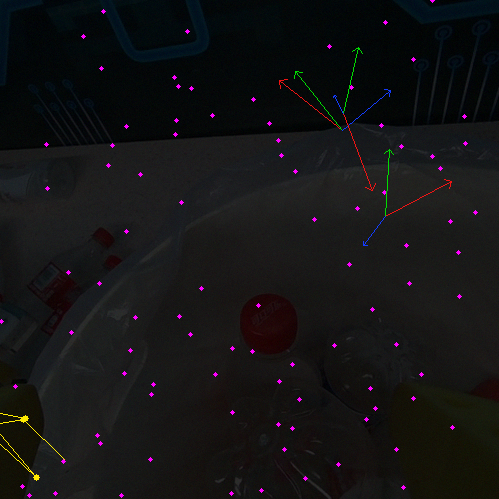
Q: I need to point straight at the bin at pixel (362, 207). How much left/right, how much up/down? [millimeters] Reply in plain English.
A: You'd go 68 millimeters to the right and 9 millimeters up.
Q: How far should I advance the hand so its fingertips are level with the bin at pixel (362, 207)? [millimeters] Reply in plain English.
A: 108 millimeters.
